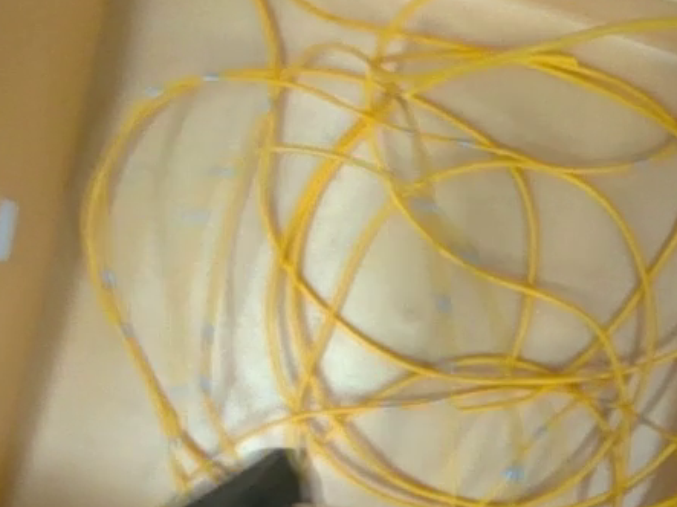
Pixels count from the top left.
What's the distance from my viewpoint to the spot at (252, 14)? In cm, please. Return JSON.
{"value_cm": 27.1}

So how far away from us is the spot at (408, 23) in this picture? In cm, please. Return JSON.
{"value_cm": 26.6}

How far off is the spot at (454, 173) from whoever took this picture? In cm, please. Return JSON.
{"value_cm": 26.5}

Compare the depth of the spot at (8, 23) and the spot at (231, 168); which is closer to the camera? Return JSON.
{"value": "spot at (8, 23)"}

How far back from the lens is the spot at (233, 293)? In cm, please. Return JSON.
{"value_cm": 27.7}

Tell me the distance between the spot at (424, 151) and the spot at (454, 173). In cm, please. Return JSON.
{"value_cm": 1.0}

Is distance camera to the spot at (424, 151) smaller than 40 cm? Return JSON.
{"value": true}

